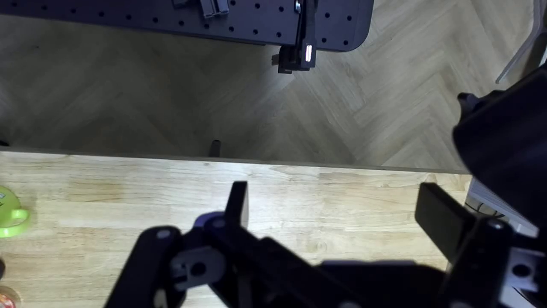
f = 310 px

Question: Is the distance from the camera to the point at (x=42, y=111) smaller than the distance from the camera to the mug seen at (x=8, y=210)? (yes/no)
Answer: no

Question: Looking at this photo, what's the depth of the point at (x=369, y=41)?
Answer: 1.246m

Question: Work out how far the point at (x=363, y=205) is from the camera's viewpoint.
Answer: 0.654m

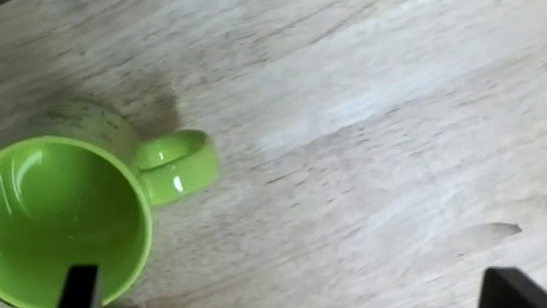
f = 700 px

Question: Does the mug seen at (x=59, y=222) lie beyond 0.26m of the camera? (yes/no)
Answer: yes

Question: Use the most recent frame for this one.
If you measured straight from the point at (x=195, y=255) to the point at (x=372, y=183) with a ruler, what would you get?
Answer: 0.111m

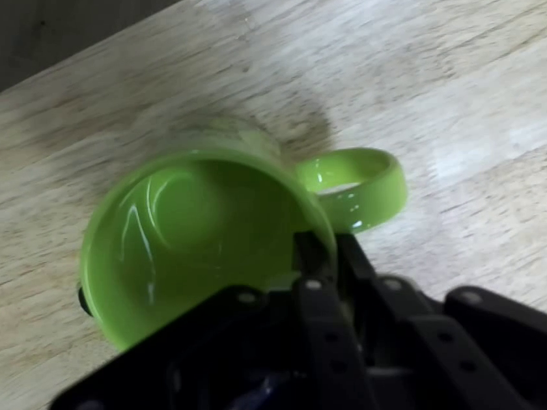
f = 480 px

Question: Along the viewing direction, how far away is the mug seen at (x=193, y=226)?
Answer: 0.242m

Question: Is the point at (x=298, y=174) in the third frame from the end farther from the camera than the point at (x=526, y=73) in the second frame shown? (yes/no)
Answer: yes

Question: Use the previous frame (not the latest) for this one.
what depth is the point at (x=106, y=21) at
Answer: 0.372m

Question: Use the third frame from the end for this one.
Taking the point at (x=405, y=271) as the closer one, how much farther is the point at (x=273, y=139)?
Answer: 1.202m

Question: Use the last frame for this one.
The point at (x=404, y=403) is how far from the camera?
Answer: 0.090m

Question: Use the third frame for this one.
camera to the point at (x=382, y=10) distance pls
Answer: 0.229m

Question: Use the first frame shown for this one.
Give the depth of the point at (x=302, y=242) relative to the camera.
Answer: 0.657m

